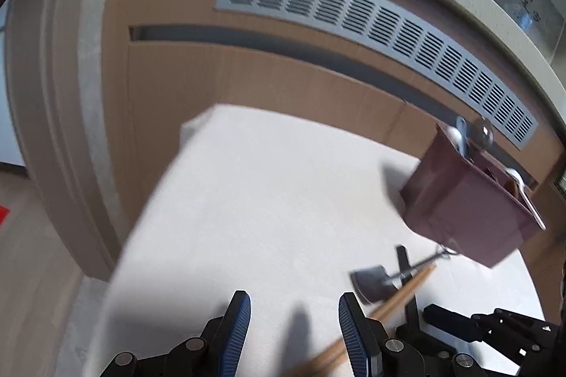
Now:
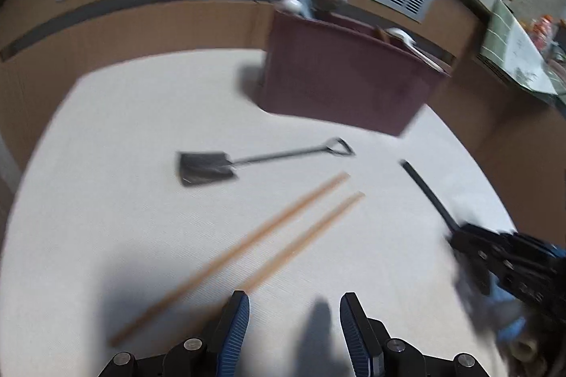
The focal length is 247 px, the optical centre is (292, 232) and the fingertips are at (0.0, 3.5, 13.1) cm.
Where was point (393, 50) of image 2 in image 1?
[519, 206]
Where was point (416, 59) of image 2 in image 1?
[529, 214]
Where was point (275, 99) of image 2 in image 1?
[420, 222]
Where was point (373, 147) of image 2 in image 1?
[475, 275]
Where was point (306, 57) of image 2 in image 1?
[461, 197]
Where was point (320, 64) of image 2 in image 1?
[466, 205]
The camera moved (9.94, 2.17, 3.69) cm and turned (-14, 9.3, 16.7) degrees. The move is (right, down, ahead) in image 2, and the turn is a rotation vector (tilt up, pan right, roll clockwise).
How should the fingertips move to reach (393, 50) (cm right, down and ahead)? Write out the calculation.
In image 1: (519, 206)
Lens distortion: too large to triangulate
Depth by eye ≈ 16.1 cm
Right of the camera ≈ 9.0 cm
Down from the camera ≈ -16.2 cm
Offset = (right, down, depth) - fingertips = (9.0, -16.2, 16.1) - (0.0, 3.5, 13.1) = (9.0, -19.7, 3.0) cm
Would the fingertips close on that exact spot? no
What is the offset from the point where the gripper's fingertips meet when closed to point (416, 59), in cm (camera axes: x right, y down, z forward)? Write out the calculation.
In image 1: (529, 214)
Lens distortion: too large to triangulate
Depth by eye ≈ 16.7 cm
Right of the camera ≈ 11.6 cm
Down from the camera ≈ -16.2 cm
Offset = (right, down, depth) - fingertips = (11.6, -16.2, 16.7) - (0.0, 3.5, 13.1) = (11.6, -19.7, 3.6) cm
Would the fingertips close on that exact spot? no
